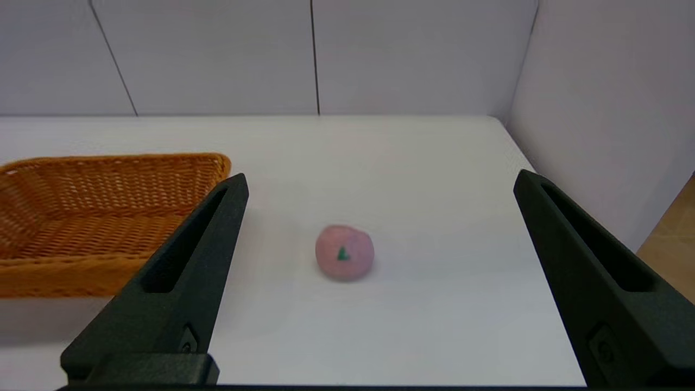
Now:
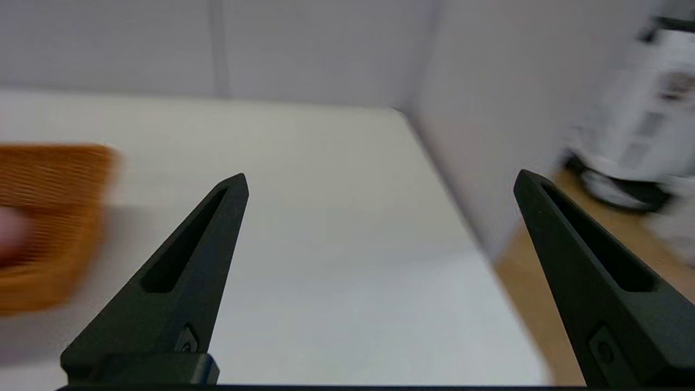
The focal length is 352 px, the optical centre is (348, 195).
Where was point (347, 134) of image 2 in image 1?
[439, 143]
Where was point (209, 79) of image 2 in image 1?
[305, 96]
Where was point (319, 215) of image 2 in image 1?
[412, 220]
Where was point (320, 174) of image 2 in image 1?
[411, 181]
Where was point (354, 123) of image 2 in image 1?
[445, 131]
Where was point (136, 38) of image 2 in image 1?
[244, 64]
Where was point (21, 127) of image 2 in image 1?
[156, 146]
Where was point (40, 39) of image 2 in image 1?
[173, 73]
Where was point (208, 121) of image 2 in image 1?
[303, 135]
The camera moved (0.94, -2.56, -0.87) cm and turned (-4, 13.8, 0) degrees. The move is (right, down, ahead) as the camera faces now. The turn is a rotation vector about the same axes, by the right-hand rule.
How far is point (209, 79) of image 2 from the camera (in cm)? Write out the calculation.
Match in image 1: (305, 96)
Lens distortion: small
With the camera's turn undone = (305, 96) rotated by (4, -13.8, 0) degrees = (212, 62)
Parallax in y = 62 - 79 = -17 px
Pixels from centre = 62 - 195 = -133 px
Depth = (focal length * move down - pixels from centre * move ahead) / parallax = (352 * (-2.56) - (-133) * (-0.87)) / (-17) = (-901.12 - 115.71) / (-17) = -1016.83 / (-17) = 59.8 cm
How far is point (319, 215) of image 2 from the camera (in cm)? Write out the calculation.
Match in image 1: (412, 220)
Lens distortion: small
With the camera's turn undone = (412, 220) rotated by (4, -13.8, 0) degrees = (326, 195)
Parallax in y = 195 - 215 = -20 px
Pixels from centre = 195 - 195 = 0 px
Depth = (focal length * move down - pixels from centre * move ahead) / parallax = (352 * (-2.56) - 0 * (-0.87)) / (-20) = (-901.12 - 0) / (-20) = -901.12 / (-20) = 45.1 cm
